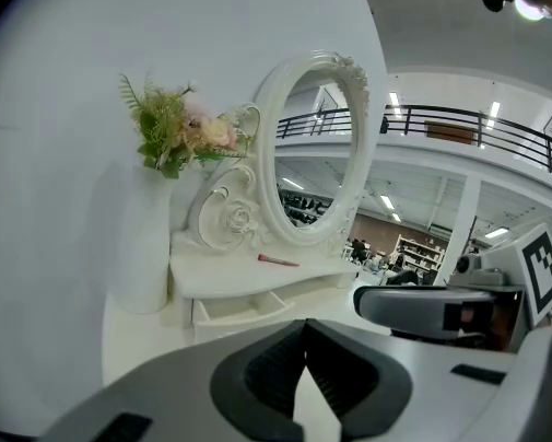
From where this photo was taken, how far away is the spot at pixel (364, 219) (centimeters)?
around 477.8 centimetres
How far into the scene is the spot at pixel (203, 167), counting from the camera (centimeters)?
around 33.3 centimetres
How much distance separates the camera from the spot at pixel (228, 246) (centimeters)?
around 36.9 centimetres
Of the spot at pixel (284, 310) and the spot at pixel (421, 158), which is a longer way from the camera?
the spot at pixel (421, 158)
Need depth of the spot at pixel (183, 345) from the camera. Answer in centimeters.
around 19.9 centimetres
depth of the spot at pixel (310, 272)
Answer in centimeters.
around 43.6 centimetres
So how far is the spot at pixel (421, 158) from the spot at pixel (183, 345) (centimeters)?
around 320.6 centimetres
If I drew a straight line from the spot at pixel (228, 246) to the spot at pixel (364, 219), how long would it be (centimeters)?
around 528.2 centimetres
